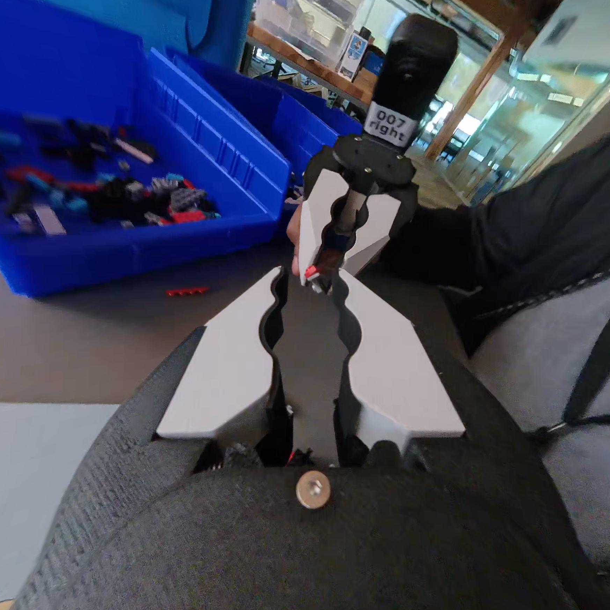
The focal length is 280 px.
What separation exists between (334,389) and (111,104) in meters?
0.437

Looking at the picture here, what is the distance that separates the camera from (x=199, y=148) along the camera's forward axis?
1.051 ft

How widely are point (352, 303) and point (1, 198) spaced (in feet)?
0.991

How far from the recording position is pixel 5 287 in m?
0.190

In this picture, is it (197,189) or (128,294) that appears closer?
(128,294)

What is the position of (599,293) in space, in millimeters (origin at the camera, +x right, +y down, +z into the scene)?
(278, -11, 255)

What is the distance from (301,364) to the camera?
243 mm

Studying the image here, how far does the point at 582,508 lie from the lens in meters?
0.217

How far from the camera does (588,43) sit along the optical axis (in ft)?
11.781

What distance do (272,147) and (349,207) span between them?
0.102m

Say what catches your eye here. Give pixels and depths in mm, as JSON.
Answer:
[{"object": "red strip", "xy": [187, 291], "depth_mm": 240}]

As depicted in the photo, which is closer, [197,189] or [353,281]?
[353,281]

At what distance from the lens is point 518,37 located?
4.542 m

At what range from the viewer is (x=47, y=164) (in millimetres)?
277

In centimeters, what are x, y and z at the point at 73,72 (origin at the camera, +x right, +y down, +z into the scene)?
(-25.6, -25.9, 31.6)

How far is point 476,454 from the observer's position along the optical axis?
0.059 m

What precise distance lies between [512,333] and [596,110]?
4.879 m

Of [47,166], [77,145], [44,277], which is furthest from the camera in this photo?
[77,145]
